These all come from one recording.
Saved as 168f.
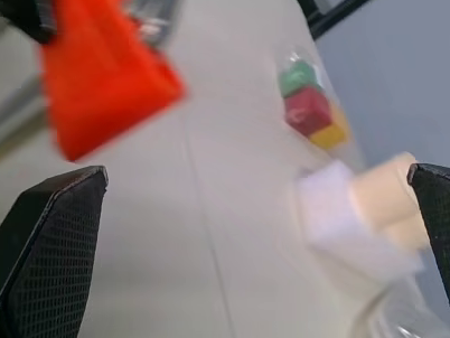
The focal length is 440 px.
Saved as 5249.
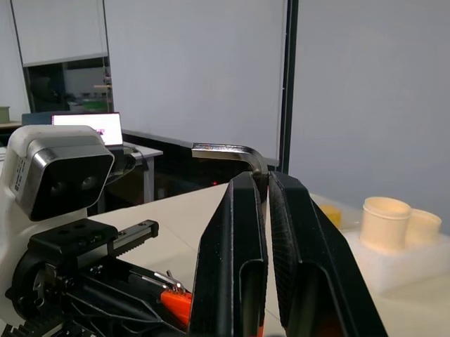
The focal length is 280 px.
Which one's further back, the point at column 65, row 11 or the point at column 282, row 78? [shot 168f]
point at column 282, row 78

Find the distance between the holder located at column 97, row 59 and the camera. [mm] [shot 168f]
102

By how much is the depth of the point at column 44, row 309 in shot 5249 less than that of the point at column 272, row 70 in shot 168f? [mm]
465

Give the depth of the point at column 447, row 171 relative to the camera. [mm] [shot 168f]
96

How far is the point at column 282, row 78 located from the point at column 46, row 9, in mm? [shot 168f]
502

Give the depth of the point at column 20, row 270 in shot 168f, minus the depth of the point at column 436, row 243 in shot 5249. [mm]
-364

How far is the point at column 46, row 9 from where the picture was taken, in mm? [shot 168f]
109

